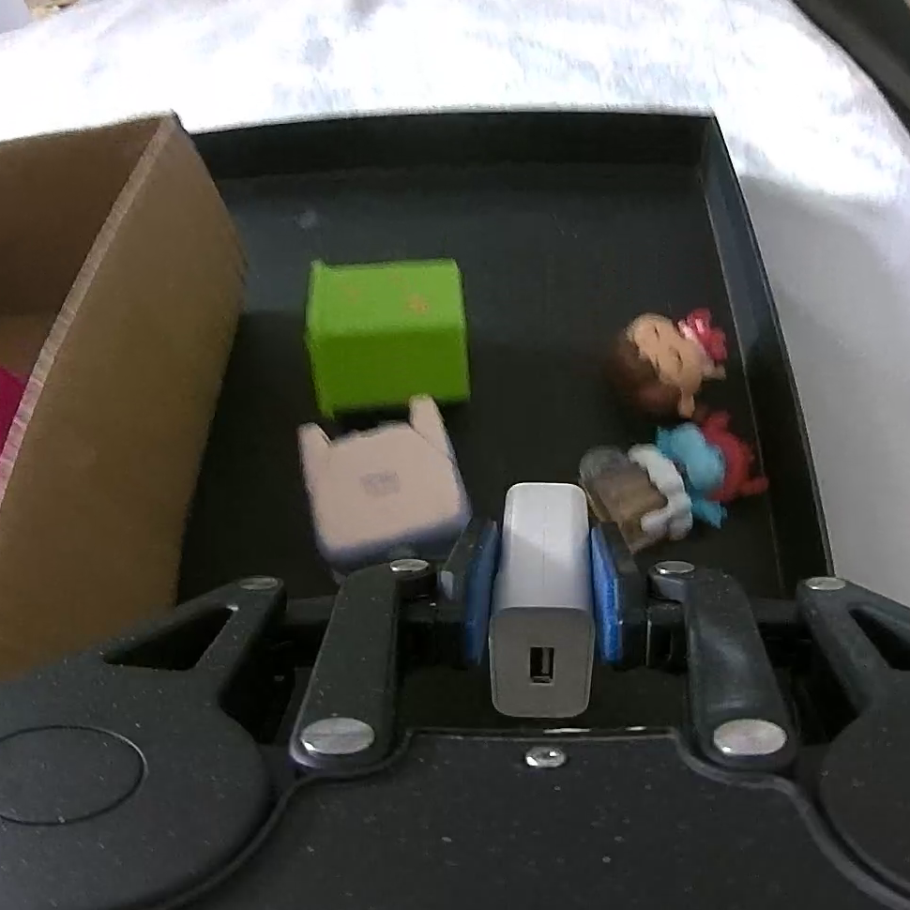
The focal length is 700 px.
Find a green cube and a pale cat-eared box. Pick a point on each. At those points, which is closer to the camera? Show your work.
Green cube: at (385, 343), depth ≈ 19.2 cm
Pale cat-eared box: at (380, 499), depth ≈ 16.4 cm
Compare the depths: 16.4 < 19.2
Answer: pale cat-eared box
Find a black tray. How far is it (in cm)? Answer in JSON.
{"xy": [526, 198], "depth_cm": 28.5}
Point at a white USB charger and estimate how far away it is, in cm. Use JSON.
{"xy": [540, 602], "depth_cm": 10.7}
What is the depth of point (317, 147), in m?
0.286
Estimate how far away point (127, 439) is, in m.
0.158
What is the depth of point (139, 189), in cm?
16.3
